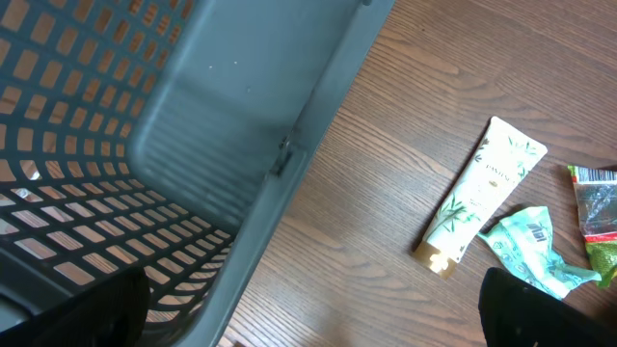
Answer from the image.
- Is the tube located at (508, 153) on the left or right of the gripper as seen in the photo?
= right
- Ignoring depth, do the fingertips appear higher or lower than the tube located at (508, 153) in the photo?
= lower
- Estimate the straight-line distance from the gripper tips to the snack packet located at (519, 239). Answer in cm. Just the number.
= 38.1
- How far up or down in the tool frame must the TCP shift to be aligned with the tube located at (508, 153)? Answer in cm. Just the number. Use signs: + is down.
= 7.6
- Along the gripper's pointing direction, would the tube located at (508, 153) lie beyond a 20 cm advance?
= yes
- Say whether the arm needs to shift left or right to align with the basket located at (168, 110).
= left
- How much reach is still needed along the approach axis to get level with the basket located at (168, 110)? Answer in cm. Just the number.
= 38.7
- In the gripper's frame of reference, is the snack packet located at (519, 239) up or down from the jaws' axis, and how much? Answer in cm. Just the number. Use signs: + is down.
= 16.4
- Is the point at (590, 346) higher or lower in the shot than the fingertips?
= lower
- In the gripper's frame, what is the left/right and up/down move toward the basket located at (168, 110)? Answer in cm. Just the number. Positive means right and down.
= -21.1, 4.6
